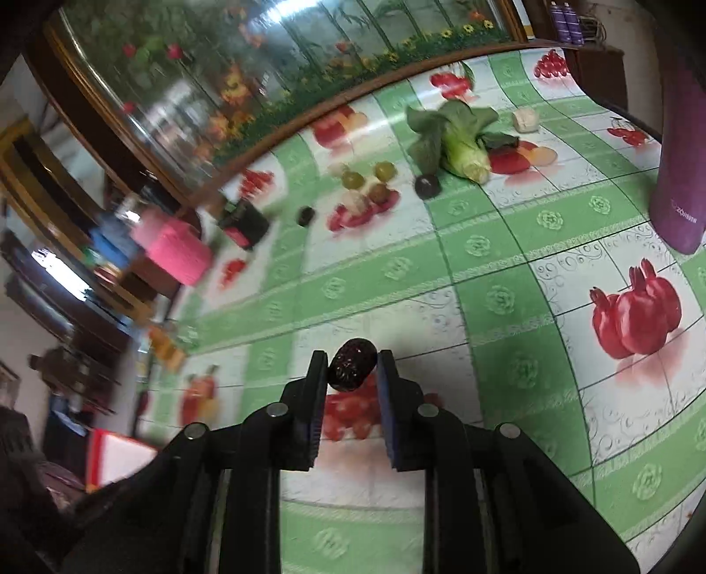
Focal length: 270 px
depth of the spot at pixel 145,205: 31.4 centimetres
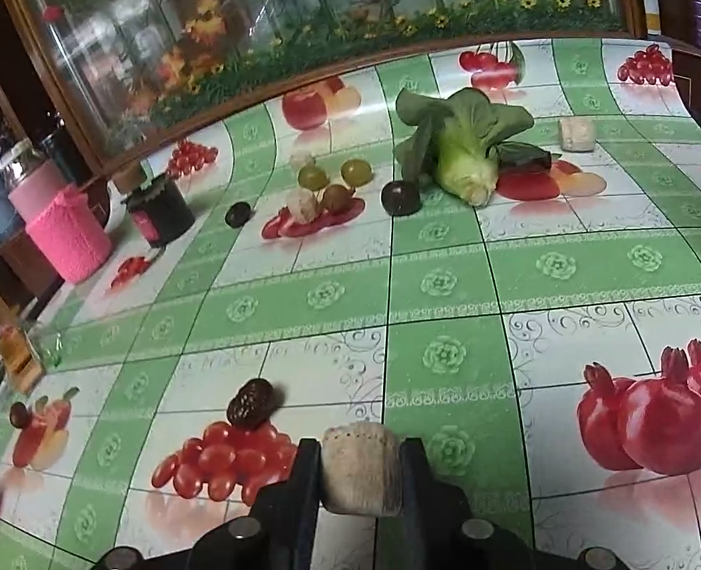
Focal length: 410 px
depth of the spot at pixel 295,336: 22.4 centimetres
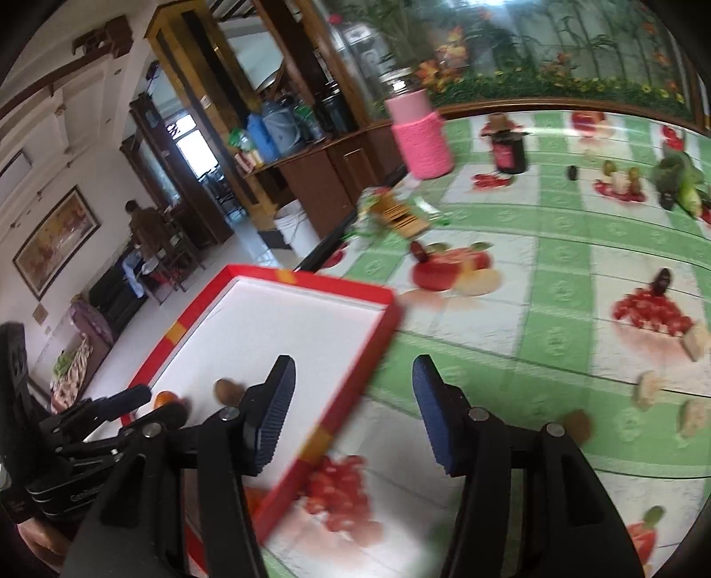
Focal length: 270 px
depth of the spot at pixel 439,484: 12.1 centimetres
